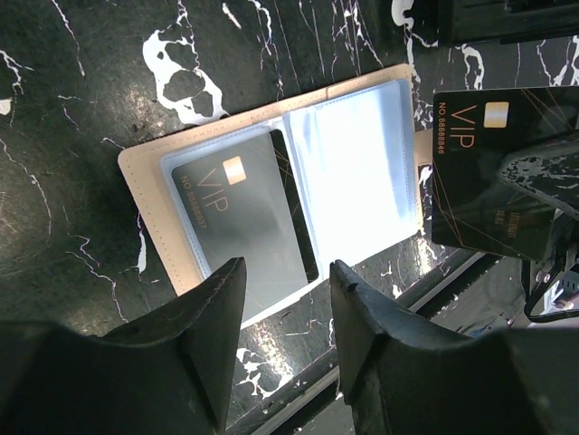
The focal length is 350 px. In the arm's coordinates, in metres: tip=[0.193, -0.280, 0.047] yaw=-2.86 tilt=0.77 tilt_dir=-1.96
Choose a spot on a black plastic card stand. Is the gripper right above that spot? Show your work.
Black plastic card stand: pixel (465, 20)
Spot straight below the gripper: (257, 245)
Offset right in the picture: about 0.096 m
Offset up in the picture: about 0.106 m
Picture right, in the arm's axes = (cos(yaw), sin(yaw)) = (cos(-2.86), sin(-2.86)) = (-0.961, -0.278)
Picture up, in the arm's axes = (-sin(yaw), cos(yaw)) = (0.278, -0.961)
Move = offset right * picture right + offset up * picture up = 0.096 * (-0.961, -0.278) + 0.106 * (0.278, -0.961) = (-0.063, -0.129) m
New position = tip + move = (0.193, -0.280) + (-0.063, -0.129) = (0.130, -0.409) m
Distance to move = sqrt((-0.063)^2 + (-0.129)^2) = 0.144 m
Lined up (within 0.02 m)? 0.144 >= 0.02, so no
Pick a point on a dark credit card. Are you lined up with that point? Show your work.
Dark credit card: pixel (481, 126)
Spot straight below the gripper: (257, 245)
Offset right in the picture: about 0.086 m
Offset up in the picture: about 0.059 m
Picture right, in the arm's axes = (cos(yaw), sin(yaw)) = (cos(-2.86), sin(-2.86)) = (-0.961, -0.278)
Picture up, in the arm's axes = (-sin(yaw), cos(yaw)) = (0.278, -0.961)
Move = offset right * picture right + offset up * picture up = 0.086 * (-0.961, -0.278) + 0.059 * (0.278, -0.961) = (-0.066, -0.081) m
New position = tip + move = (0.193, -0.280) + (-0.066, -0.081) = (0.127, -0.361) m
Distance to move = sqrt((-0.066)^2 + (-0.081)^2) = 0.104 m
Lined up (within 0.02 m)? 0.104 >= 0.02, so no
